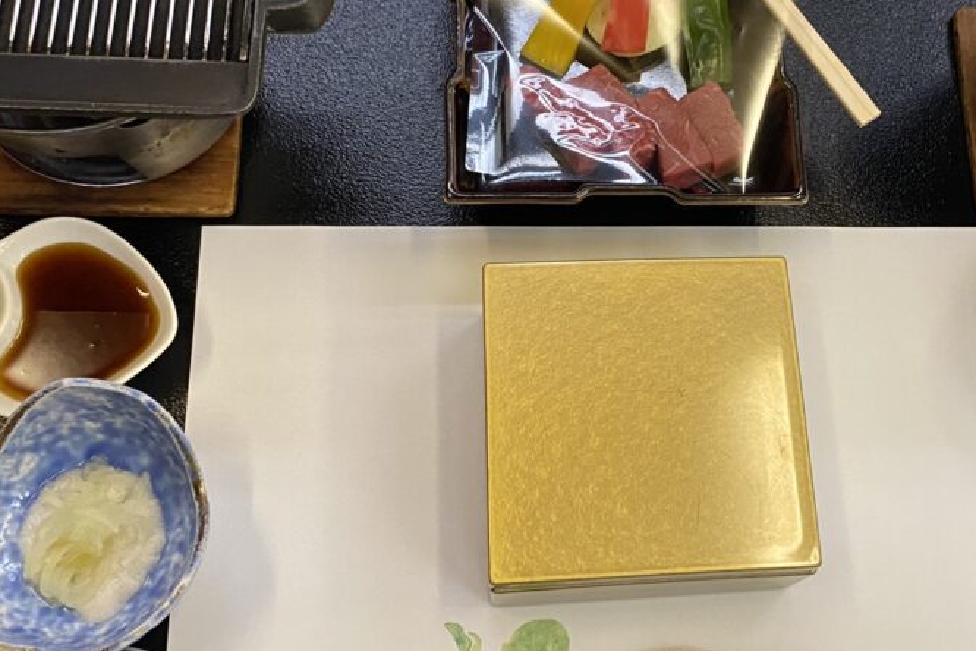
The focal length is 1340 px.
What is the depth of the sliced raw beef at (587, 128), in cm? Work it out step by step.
Opposite edges: (525, 98), (651, 124)
Real size ≈ 5.5 cm
Size in pixels = √((651 - 525)² + (124 - 98)²) = 129 px
Distance from the camera = focal length × real size / size in pixels = 1340 × 5.5 / 129 = 57.1 cm
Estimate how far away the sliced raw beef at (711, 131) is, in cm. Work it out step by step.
Opposite edges: (694, 89), (736, 175)
Real size ≈ 4.1 cm
Size in pixels = √((736 - 694)² + (175 - 89)²) = 96 px
Distance from the camera = focal length × real size / size in pixels = 1340 × 4.1 / 96 = 57.2 cm
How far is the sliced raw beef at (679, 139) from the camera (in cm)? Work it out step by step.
Opposite edges: (659, 88), (689, 190)
Real size ≈ 4.5 cm
Size in pixels = √((689 - 659)² + (190 - 88)²) = 106 px
Distance from the camera = focal length × real size / size in pixels = 1340 × 4.5 / 106 = 56.9 cm
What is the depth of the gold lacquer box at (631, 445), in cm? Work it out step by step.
Opposite edges: (485, 428), (808, 428)
Real size ≈ 12.5 cm
Size in pixels = 808 - 485 = 323 px
Distance from the camera = focal length × real size / size in pixels = 1340 × 12.5 / 323 = 51.9 cm
